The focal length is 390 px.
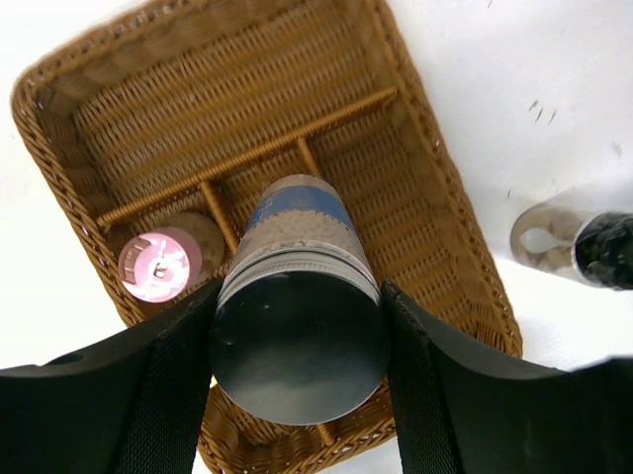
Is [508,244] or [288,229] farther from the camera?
[508,244]

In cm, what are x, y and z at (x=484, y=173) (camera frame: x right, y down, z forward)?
(16.3, -6.6, 37.7)

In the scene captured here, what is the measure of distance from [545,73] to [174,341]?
0.416 meters

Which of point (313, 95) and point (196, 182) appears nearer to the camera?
point (196, 182)

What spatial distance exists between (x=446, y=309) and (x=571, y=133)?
0.696 feet

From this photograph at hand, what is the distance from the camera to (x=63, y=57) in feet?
0.938

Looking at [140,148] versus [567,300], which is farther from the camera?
[567,300]

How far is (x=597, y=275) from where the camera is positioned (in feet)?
0.944

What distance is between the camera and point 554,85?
0.371 m

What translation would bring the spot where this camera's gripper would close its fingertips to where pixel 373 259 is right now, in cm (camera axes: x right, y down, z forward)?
(6.0, 0.1, 22.2)

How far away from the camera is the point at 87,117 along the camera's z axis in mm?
336

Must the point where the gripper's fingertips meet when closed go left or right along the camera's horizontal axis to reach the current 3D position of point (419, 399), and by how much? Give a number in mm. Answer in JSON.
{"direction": "right", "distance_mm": 30}

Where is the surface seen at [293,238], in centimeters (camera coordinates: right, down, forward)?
(-0.8, -0.1, 13.0)

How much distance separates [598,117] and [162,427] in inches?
17.96

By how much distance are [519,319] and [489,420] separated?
0.395 metres

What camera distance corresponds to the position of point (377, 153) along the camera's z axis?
1.185 ft

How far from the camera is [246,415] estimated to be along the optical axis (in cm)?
38.2

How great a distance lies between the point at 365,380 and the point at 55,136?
12.48 inches

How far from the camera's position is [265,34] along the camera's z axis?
33.9 centimetres

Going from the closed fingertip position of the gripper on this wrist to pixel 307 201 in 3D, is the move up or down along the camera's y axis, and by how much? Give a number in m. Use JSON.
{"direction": "up", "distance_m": 0.034}

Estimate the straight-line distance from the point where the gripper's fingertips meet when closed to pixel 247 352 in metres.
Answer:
0.040

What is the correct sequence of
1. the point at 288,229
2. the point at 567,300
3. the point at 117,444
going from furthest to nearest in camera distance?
the point at 567,300, the point at 288,229, the point at 117,444

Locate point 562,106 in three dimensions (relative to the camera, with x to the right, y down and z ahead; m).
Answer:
(0.239, -0.131, 0.374)

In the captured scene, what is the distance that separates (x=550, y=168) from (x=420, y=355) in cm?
37.1

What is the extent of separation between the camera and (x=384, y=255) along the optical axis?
0.371 meters

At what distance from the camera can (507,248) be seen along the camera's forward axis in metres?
0.388

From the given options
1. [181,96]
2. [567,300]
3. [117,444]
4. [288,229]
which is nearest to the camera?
[117,444]
